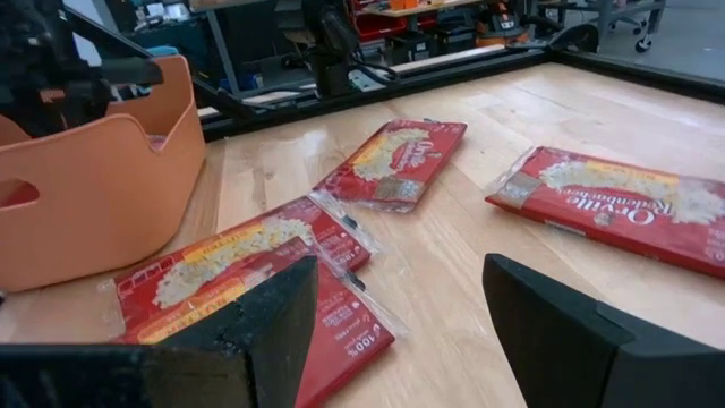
**How far from the camera would you say the tub at (96, 180) is?
a) 80.9 cm
b) 23.8 cm
c) 43.9 cm
d) 149.0 cm**
b)

**How far from the camera would you say the spot at pixel (350, 387) is?
a) 18.7 cm
b) 31.1 cm**
a)

**How far from the camera would you say the spot at pixel (673, 20) is?
a) 644.0 cm
b) 368.8 cm
c) 211.2 cm
d) 121.0 cm**
b)

